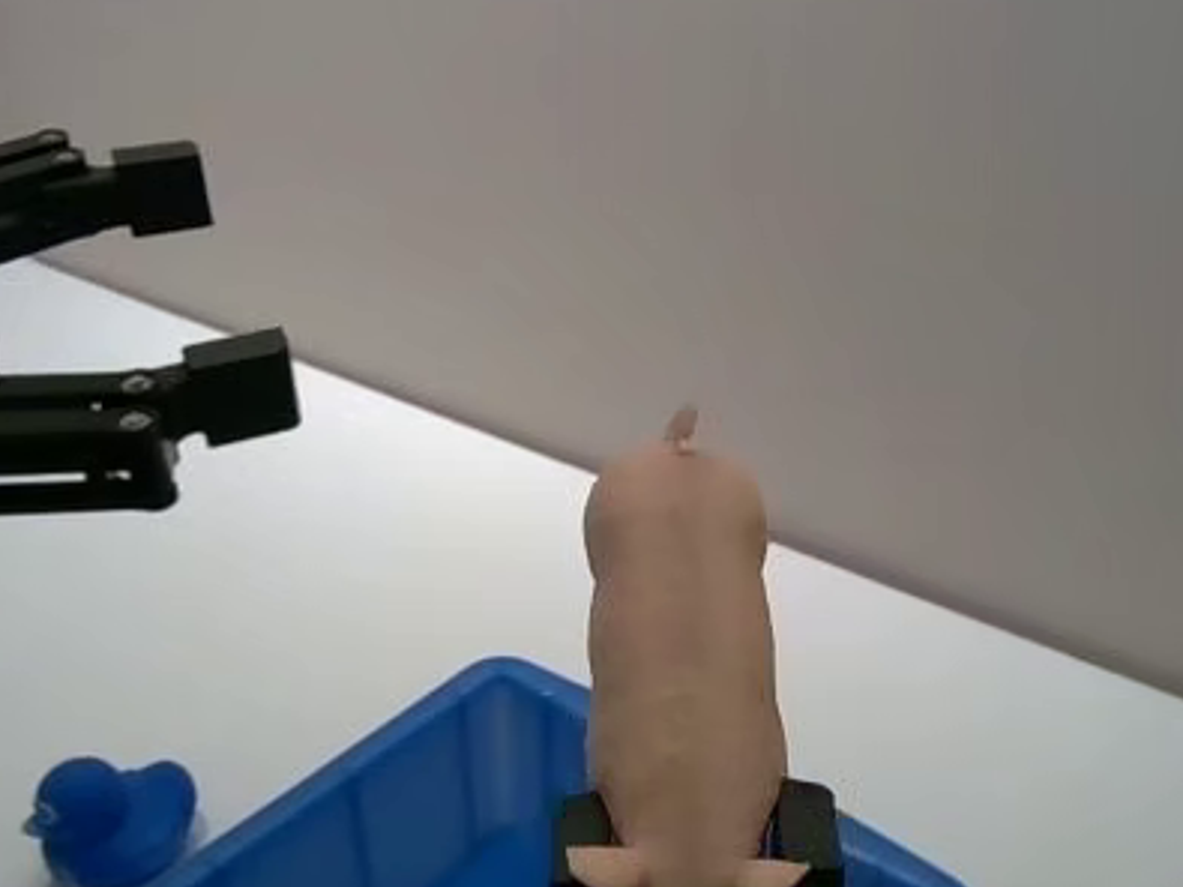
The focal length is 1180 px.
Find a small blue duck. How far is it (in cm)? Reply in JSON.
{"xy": [109, 822], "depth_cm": 37.8}
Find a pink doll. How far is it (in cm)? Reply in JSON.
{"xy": [678, 624], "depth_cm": 16.4}
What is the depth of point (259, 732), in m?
0.470
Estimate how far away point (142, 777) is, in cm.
40.1
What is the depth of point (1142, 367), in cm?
46.8
